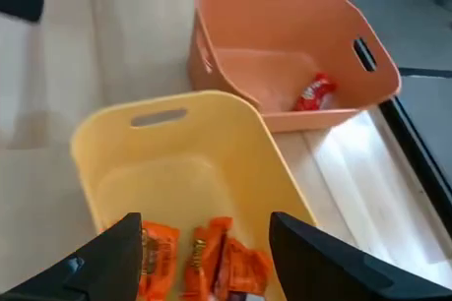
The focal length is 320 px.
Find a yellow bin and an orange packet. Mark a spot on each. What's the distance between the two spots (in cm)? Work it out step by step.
Yellow bin: at (178, 158), depth ≈ 30.2 cm
Orange packet: at (209, 237), depth ≈ 25.3 cm
Gap across the image ≈ 6.9 cm
Depth gap = 30.2 - 25.3 = 4.9 cm
Total distance = √(gap across the image² + depth gap²) = √(6.9² + 4.9²) = 8.5 cm
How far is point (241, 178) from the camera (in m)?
0.281
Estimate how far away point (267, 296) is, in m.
0.266
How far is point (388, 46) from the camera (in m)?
2.077
